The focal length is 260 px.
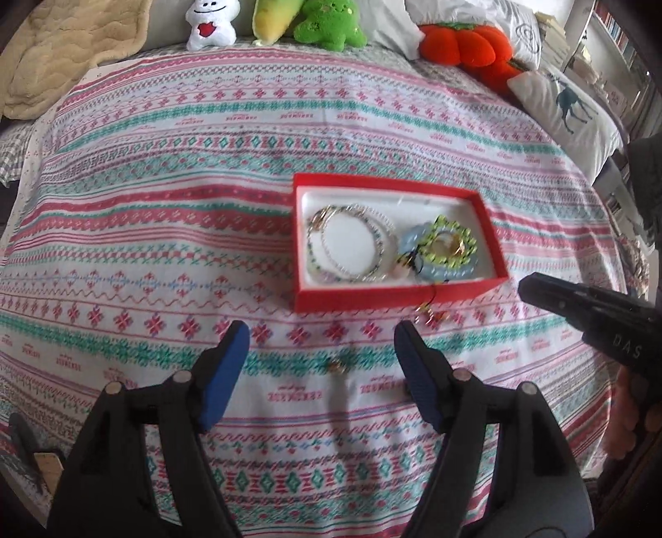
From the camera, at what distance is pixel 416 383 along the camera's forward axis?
86 mm

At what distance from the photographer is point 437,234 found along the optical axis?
0.635ft

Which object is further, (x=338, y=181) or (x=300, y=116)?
(x=300, y=116)

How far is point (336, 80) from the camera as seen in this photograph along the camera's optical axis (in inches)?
11.96

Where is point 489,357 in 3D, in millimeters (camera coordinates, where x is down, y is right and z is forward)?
(94, 165, 194)

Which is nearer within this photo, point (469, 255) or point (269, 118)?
point (469, 255)

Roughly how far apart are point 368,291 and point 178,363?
14.3 cm

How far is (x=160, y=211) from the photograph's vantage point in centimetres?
19.6

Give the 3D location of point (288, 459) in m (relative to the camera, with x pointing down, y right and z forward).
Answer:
(0.139, -0.022, 0.137)

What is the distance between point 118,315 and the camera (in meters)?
0.150

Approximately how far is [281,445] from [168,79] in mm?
478

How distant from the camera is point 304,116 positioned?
0.285 metres

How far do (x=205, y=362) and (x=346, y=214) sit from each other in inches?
5.88

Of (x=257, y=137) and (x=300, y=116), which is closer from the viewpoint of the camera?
(x=257, y=137)

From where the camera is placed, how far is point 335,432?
157 mm

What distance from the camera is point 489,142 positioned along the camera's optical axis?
1.099ft

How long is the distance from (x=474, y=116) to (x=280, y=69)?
13.71 inches
